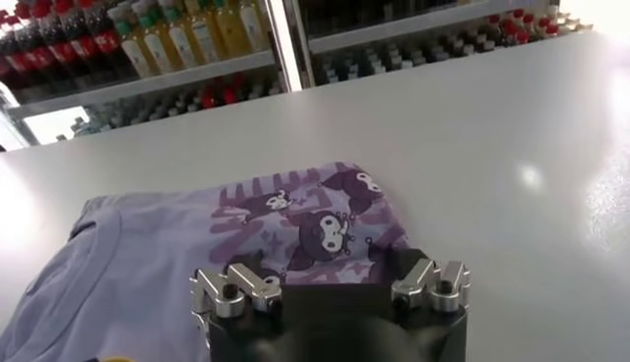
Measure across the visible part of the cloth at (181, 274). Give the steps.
Actual size ≈ 28.1 cm
Opposite edges: (23, 297), (406, 242)
Size in the image = √((406 - 23)² + (297 - 242)²) = 387 px
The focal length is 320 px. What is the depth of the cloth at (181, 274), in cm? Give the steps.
Distance from the camera = focal length · actual size / size in the image = 320 · 28.1 / 387 = 23.2 cm
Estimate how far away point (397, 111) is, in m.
0.364
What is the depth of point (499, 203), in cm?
23.2
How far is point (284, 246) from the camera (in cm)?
22.8
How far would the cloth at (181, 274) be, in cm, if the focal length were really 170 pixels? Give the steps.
Distance from the camera = focal length · actual size / size in the image = 170 · 28.1 / 387 = 12.3 cm
